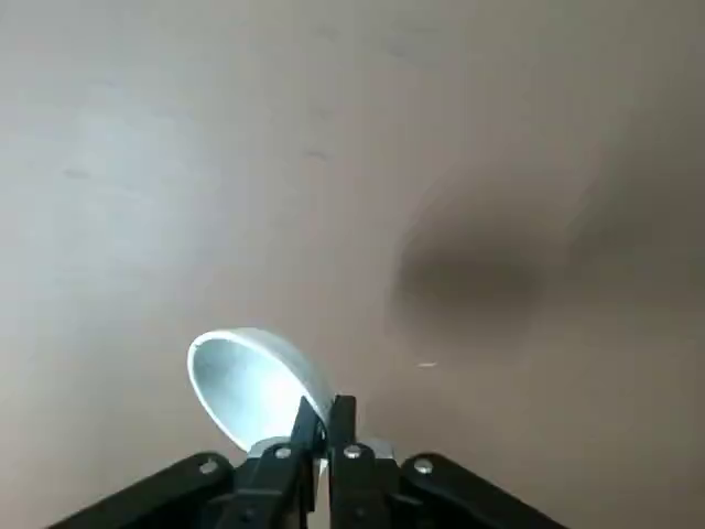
**Next: the surface at (434, 56) or the surface at (490, 406), which is closer to the camera?**
The surface at (434, 56)

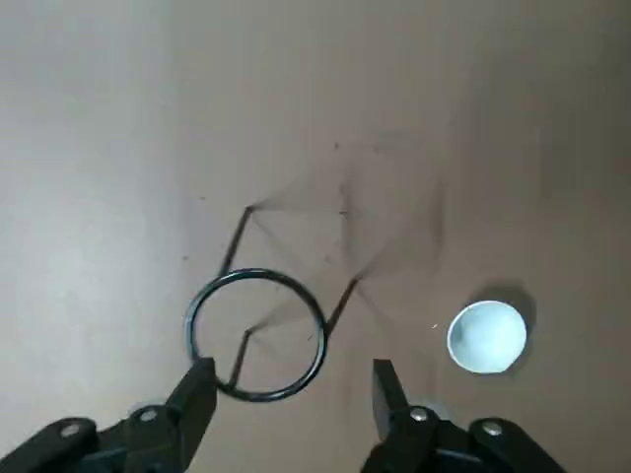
**Next: the surface at (161, 424) or the surface at (516, 238), which is closer to the camera?**
The surface at (161, 424)

